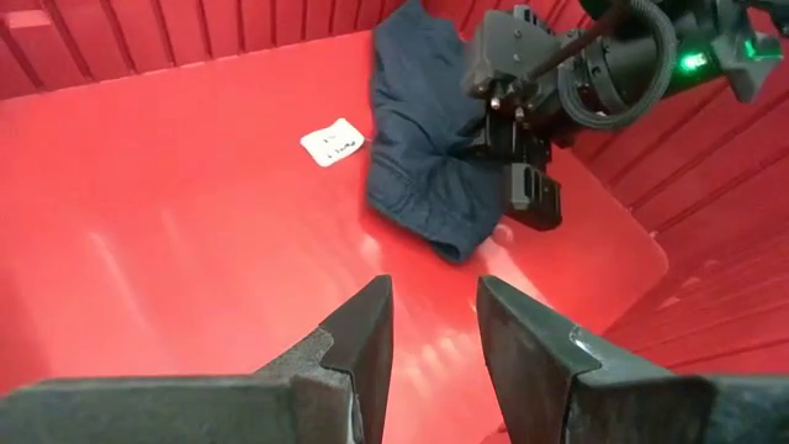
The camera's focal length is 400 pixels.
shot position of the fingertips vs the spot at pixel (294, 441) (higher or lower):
higher
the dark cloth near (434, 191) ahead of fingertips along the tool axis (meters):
0.230
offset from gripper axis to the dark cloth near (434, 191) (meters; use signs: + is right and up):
0.020, -0.032
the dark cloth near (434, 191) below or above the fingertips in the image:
above
